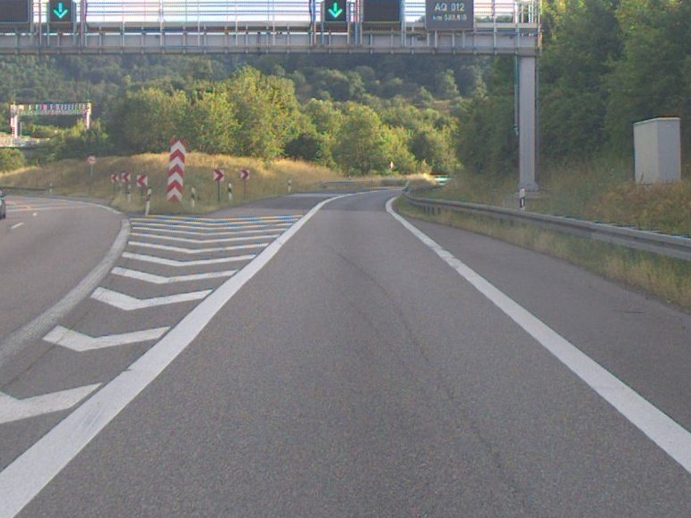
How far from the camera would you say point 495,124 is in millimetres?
78992

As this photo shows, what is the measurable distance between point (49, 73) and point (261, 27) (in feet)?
25.3

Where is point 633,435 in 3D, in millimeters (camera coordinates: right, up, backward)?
(1802, -1049, -9089)

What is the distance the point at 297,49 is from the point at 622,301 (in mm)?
33954

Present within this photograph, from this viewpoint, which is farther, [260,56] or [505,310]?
[260,56]

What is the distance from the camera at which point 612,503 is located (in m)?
7.11

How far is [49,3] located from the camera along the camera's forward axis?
170 feet

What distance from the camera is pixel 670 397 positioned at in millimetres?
10624

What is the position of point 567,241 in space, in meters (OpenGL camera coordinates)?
(4.61, 0.35, -29.89)

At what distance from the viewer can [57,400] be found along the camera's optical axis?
33.6 feet

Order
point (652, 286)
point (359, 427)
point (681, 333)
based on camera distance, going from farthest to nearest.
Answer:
point (652, 286), point (681, 333), point (359, 427)

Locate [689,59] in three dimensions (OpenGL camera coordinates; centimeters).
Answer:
(1011, 558, -4203)

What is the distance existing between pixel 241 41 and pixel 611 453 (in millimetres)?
44862

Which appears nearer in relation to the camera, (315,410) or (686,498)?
(686,498)

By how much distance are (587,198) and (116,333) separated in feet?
101

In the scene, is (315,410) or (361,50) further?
(361,50)

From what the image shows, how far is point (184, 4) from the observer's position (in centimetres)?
5282

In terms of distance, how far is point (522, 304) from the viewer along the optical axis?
1879cm

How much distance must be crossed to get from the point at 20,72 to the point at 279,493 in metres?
47.0

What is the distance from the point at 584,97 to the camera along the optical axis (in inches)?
2240

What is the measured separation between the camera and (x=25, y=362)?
40.4 ft

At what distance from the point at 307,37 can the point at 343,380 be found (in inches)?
1637

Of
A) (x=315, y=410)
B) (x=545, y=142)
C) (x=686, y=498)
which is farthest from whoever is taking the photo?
(x=545, y=142)
